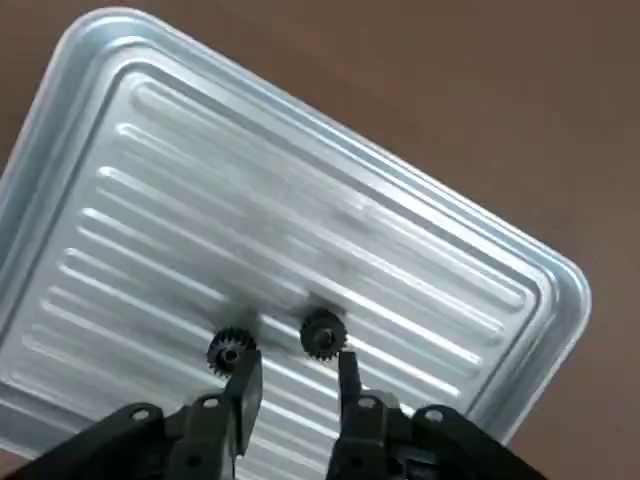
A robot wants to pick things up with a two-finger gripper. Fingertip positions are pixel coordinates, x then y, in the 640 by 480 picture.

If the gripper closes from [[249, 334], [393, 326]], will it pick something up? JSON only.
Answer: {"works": false, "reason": "blocked"}

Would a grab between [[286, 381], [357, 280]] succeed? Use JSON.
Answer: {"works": true}

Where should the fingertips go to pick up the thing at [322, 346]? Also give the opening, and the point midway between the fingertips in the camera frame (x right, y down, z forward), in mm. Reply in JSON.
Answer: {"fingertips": [[276, 340], [367, 324]], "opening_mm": 43, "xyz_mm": [0, 41, 184]}

